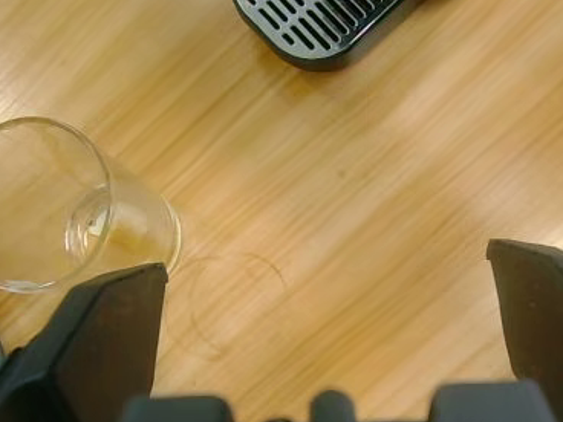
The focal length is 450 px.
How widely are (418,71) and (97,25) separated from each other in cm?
19.0

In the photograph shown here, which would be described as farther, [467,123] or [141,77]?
[141,77]

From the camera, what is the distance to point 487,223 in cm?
24.3

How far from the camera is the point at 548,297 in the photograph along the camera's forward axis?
88mm

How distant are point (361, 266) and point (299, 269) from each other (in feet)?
0.116

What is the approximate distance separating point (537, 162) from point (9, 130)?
255 mm

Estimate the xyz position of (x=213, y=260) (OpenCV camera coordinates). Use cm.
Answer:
(-3.9, 2.8, 26.3)

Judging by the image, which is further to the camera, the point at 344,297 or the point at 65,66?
the point at 65,66

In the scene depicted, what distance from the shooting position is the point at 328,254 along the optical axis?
25.3 centimetres

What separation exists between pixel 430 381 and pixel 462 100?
0.515 feet

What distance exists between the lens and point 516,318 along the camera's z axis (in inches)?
4.00

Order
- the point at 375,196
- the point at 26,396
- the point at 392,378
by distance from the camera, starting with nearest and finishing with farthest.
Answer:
the point at 26,396 → the point at 392,378 → the point at 375,196

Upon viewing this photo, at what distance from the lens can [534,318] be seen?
0.093 m

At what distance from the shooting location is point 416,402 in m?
0.228

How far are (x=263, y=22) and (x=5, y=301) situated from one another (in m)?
0.215

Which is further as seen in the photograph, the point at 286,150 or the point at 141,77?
the point at 141,77

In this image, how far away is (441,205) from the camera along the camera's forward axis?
0.817 ft

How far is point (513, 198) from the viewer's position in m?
0.244

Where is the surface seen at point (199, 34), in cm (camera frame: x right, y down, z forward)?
(-4.6, -10.0, 29.2)

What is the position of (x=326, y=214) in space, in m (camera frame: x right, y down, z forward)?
(0.025, 0.002, 0.258)

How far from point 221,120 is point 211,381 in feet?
0.490

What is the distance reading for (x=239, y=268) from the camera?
25.9 centimetres

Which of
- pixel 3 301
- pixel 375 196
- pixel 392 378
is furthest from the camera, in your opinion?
pixel 3 301
